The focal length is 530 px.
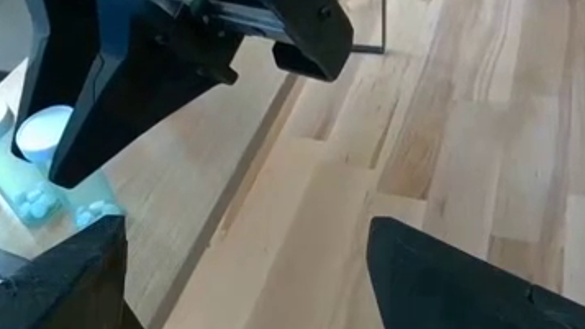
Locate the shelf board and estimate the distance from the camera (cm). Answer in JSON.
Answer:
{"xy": [158, 192], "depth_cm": 24.9}

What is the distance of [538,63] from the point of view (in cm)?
50.6

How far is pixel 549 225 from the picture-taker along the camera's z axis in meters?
0.387

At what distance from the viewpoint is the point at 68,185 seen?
0.676 feet

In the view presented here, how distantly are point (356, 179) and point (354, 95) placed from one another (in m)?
0.104

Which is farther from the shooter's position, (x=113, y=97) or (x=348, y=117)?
(x=348, y=117)

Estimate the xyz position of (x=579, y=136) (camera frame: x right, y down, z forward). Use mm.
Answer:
(215, -22, 440)

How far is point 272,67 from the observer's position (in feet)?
1.001

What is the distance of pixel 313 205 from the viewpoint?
0.420 metres

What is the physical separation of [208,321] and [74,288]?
0.305m

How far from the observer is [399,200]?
1.362 ft

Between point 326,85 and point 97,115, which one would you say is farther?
point 326,85

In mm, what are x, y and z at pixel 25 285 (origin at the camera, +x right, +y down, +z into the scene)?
(-36, 17, 68)

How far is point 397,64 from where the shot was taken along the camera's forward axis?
20.82 inches

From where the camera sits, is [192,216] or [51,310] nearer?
[51,310]

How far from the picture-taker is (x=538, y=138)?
0.443m

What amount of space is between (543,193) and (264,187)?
0.660 feet

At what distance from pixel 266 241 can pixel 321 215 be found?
47 millimetres
